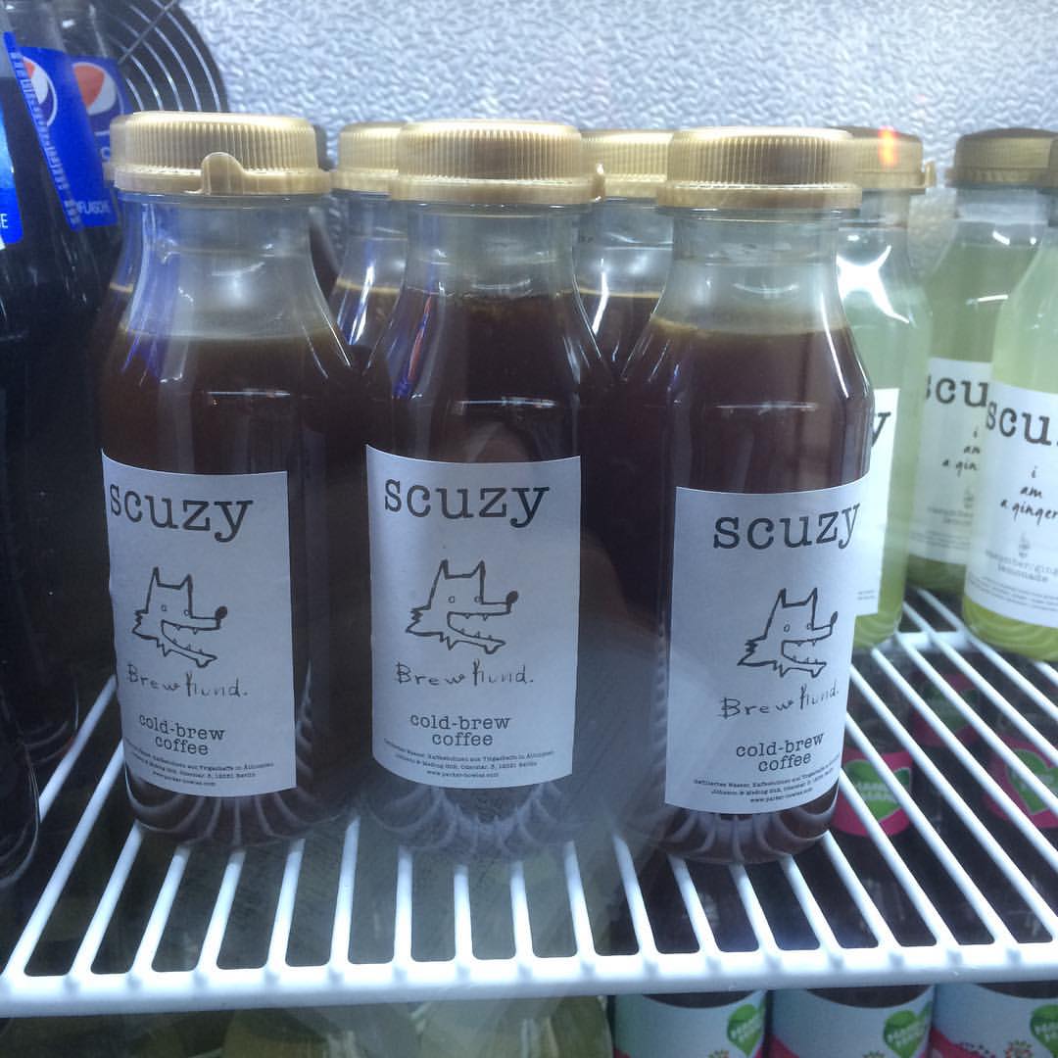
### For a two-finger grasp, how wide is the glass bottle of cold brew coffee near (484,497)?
Approximately 0.052 m.

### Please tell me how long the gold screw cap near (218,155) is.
Approximately 0.043 m.

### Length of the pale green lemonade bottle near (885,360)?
Approximately 0.155 m.

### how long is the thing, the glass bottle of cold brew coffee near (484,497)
Approximately 0.175 m.

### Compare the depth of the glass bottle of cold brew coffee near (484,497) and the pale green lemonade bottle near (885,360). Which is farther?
The pale green lemonade bottle.

